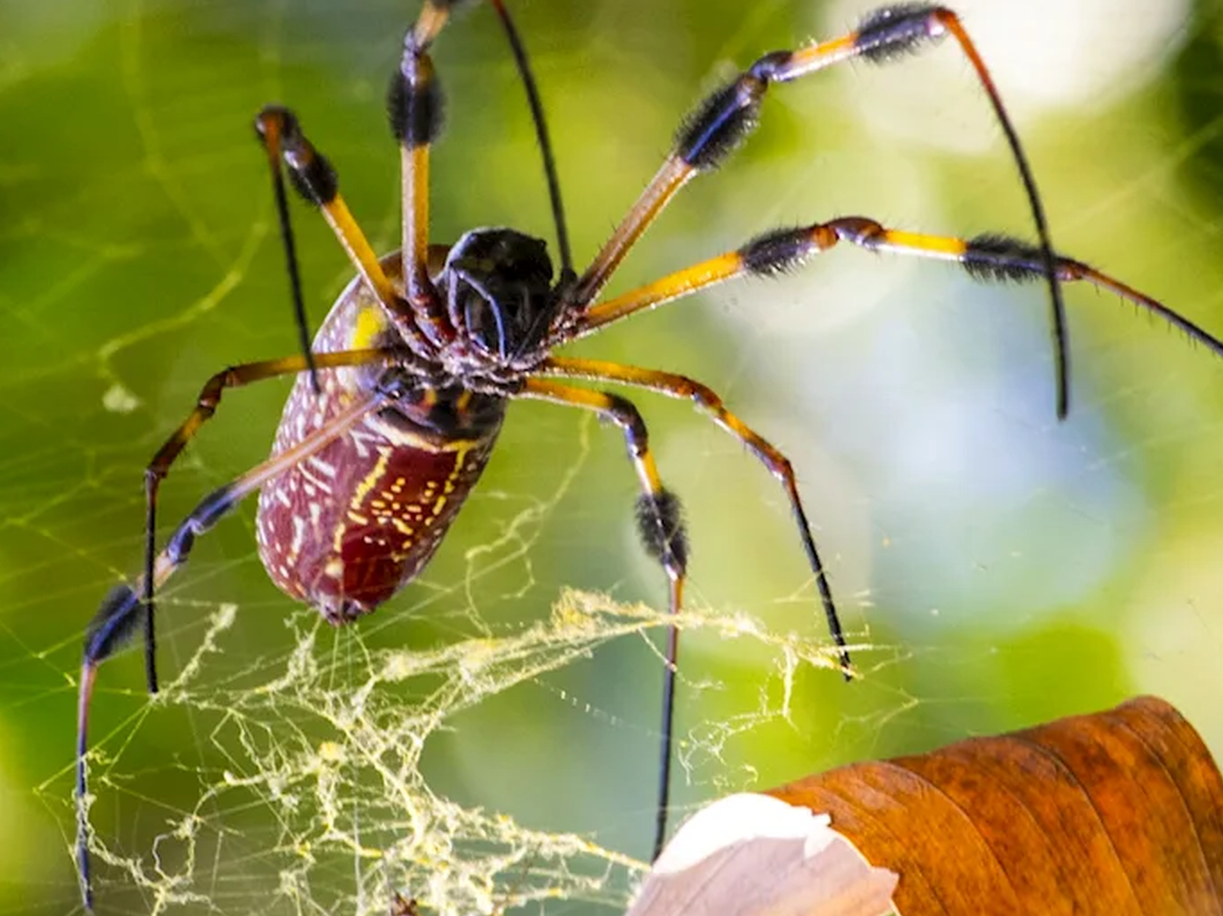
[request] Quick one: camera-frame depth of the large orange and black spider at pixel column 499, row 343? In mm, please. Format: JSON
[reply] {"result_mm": 110}
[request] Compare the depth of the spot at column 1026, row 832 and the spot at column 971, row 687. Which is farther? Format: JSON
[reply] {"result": "spot at column 971, row 687"}
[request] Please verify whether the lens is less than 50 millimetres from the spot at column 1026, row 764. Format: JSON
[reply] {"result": false}
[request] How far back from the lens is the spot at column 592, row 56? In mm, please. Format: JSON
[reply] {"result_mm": 159}
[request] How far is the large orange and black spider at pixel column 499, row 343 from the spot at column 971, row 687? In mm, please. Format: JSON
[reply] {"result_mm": 58}
